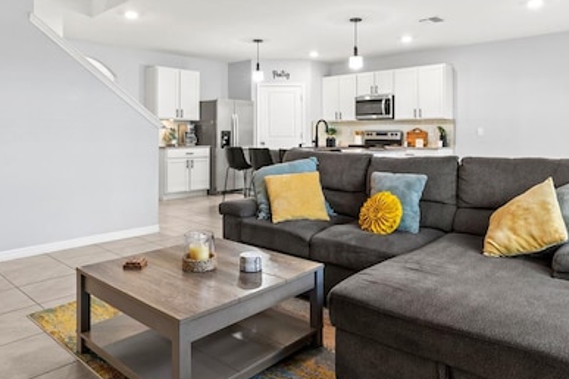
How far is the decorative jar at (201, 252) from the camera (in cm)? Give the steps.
Edges: (199, 230), (199, 272)
Actual size ≈ 20.5 cm
Apparent size = 272 - 230 = 42 px
Focal length ≈ 450 px
Depth = focal length * actual size / apparent size = 450 * 20.5 / 42 = 219.6 cm
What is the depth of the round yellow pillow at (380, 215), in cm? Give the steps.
Edges: (358, 214), (402, 214)
Actual size ≈ 28.1 cm
Apparent size = 402 - 358 = 44 px
Depth = focal length * actual size / apparent size = 450 * 28.1 / 44 = 287.4 cm
